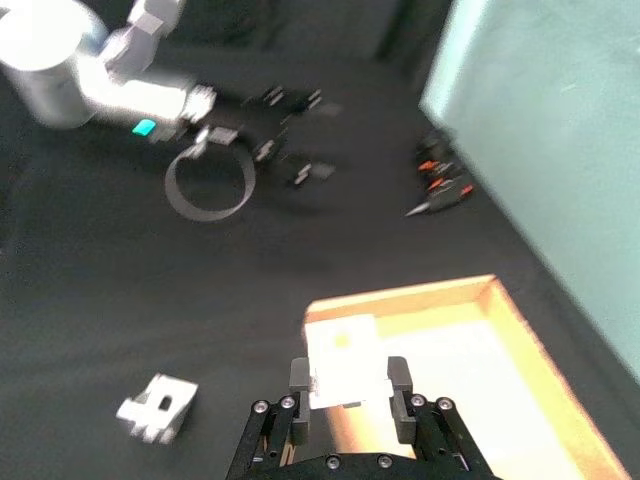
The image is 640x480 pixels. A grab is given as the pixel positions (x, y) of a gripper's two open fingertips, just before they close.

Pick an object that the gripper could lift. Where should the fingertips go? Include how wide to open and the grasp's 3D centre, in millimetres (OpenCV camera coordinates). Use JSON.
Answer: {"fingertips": [[136, 378], [186, 451]], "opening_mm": 68, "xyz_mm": [-117, 128, 288]}

